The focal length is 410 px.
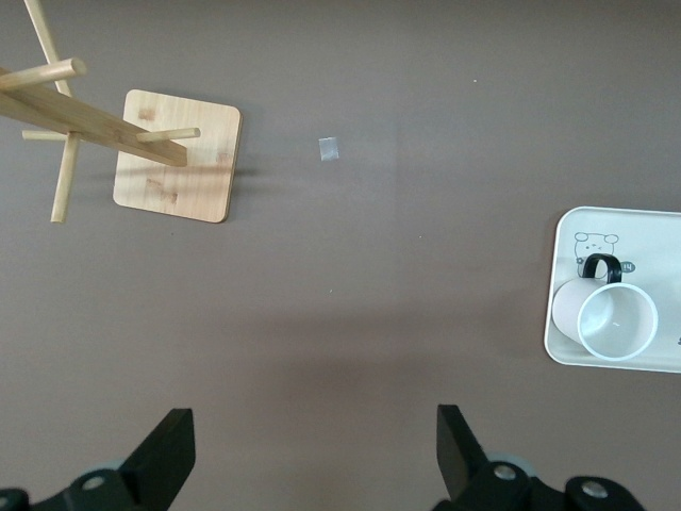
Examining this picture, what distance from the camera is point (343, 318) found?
0.584 m

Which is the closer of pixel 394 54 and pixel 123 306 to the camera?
pixel 394 54

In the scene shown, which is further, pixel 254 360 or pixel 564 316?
pixel 254 360

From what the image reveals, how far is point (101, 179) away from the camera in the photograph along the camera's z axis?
579 mm

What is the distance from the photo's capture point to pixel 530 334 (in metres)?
0.577

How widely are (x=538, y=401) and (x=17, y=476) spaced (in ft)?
2.561

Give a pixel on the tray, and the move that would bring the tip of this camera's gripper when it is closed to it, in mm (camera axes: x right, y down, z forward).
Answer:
(640,229), offset (416, -104, 395)

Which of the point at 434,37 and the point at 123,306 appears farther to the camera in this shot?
the point at 123,306

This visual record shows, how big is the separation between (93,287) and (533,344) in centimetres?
63.6

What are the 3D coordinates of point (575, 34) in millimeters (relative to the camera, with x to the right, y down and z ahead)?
(306, -298, 540)

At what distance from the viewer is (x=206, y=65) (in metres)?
0.560

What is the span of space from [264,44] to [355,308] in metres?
0.382

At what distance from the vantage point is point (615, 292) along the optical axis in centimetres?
53.9

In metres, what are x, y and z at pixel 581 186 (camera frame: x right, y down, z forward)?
(0.324, -0.100, 0.557)

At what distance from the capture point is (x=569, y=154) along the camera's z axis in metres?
0.554

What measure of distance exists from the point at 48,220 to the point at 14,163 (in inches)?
3.65

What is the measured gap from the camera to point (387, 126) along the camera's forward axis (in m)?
0.559

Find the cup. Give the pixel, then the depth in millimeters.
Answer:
[615, 318], 563 millimeters

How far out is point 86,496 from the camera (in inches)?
3.88
